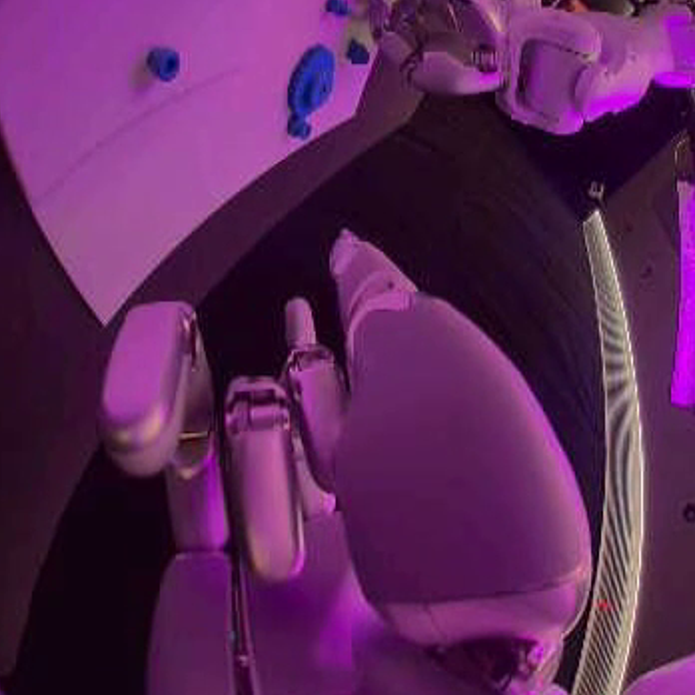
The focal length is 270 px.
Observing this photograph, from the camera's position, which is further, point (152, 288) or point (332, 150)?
point (332, 150)

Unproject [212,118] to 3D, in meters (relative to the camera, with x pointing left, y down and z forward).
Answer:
(0.103, -0.134, 0.159)

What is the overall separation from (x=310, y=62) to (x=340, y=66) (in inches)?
3.17

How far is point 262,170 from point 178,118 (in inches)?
5.47

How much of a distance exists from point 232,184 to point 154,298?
0.12 metres

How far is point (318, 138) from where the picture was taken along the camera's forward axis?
1.096 ft

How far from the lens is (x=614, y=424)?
1072 millimetres

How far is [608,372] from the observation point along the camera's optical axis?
4.071ft

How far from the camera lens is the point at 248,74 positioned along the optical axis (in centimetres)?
15.8

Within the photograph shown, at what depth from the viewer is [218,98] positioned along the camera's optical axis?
151 mm

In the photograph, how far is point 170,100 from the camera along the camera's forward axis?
0.12 m

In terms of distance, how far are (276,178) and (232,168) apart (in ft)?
0.33

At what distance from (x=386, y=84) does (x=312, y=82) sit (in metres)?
0.27

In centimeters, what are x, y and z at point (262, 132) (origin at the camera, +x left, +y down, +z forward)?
(8.5, -16.4, 22.3)

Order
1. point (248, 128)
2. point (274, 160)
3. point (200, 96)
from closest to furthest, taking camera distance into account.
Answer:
point (200, 96), point (248, 128), point (274, 160)

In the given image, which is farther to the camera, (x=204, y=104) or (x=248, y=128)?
(x=248, y=128)

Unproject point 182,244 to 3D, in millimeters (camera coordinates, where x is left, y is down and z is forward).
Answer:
(156, -77, 223)

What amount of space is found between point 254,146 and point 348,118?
0.21 m

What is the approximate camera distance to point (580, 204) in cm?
219.4

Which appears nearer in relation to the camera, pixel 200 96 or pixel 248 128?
pixel 200 96

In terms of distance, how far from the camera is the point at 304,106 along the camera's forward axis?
22.9cm

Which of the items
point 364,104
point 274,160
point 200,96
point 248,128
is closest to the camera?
point 200,96

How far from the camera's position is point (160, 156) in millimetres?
139
